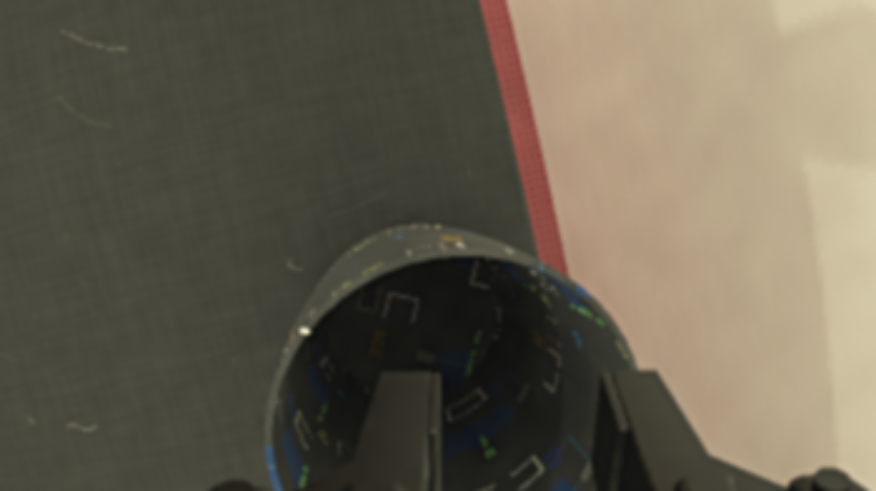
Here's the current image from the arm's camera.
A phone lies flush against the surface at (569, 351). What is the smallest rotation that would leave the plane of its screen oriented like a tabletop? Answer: Around 87°.
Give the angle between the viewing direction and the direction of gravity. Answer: Around 10°.
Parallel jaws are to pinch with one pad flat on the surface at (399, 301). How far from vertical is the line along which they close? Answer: Around 0°.
